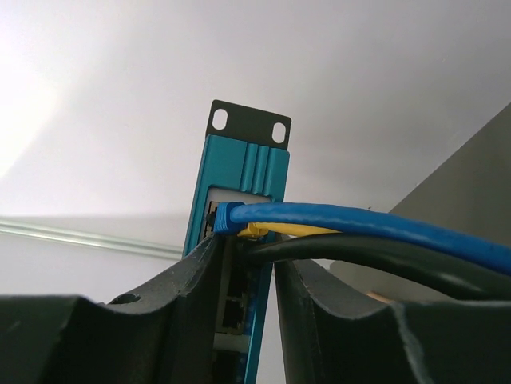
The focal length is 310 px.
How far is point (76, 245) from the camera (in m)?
0.756
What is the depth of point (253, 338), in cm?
14.4
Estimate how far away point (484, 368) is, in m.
0.030
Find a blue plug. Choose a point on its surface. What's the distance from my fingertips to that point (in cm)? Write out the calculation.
Where the fingertips would meet: at (247, 237), depth ≈ 14.9 cm
Blue plug: at (225, 217), depth ≈ 11.9 cm
Ahead = object depth - fingertip depth = 11.9 - 14.9 = -3.0 cm
Right of the fingertips ≈ -0.8 cm
Down from the fingertips ≈ -1.2 cm
Distance = √(ahead² + right² + down²) = √((-3.0)² + (-0.8)² + (-1.2)²) = 3.3 cm
